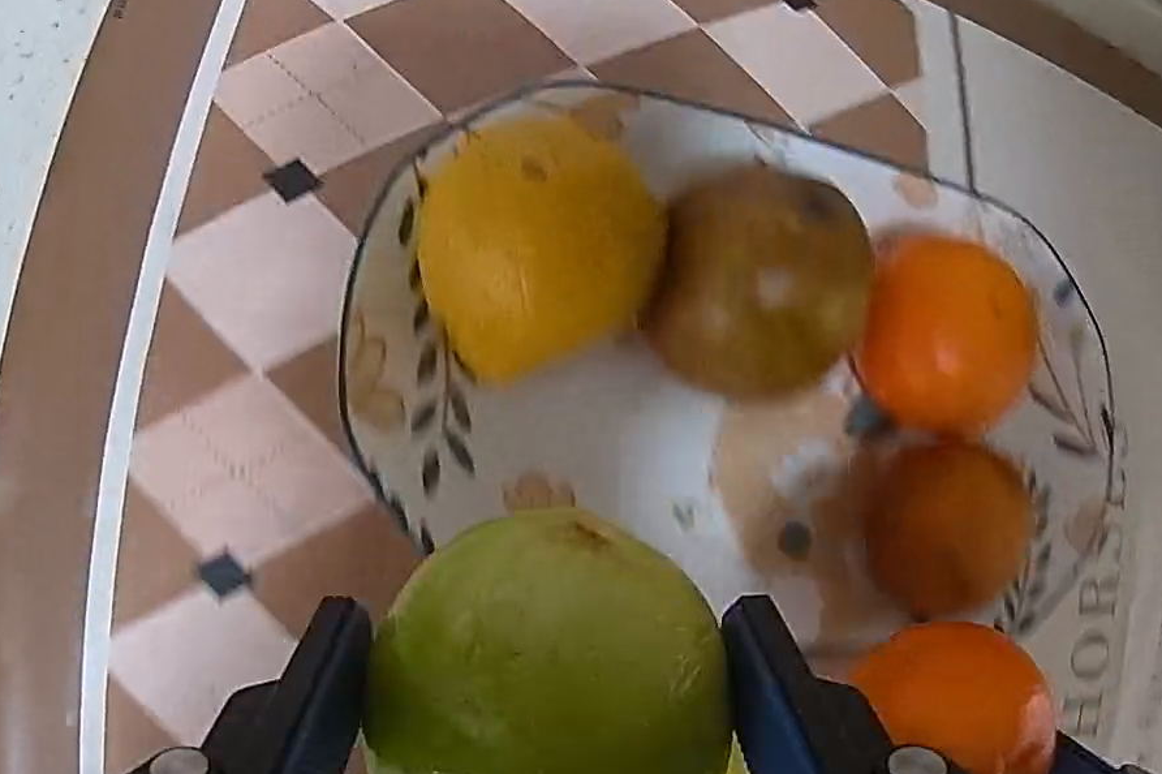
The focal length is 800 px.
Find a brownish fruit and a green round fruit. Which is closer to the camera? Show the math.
Brownish fruit: at (760, 278), depth ≈ 18.4 cm
Green round fruit: at (550, 743), depth ≈ 8.9 cm
Compare the depths: 8.9 < 18.4
Answer: green round fruit
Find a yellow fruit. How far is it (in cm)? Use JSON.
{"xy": [536, 248], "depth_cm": 17.4}
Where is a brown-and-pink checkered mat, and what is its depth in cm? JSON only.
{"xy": [325, 64], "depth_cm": 23.5}
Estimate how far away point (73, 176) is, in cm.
21.5
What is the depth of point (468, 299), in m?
0.18
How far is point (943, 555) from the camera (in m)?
0.21
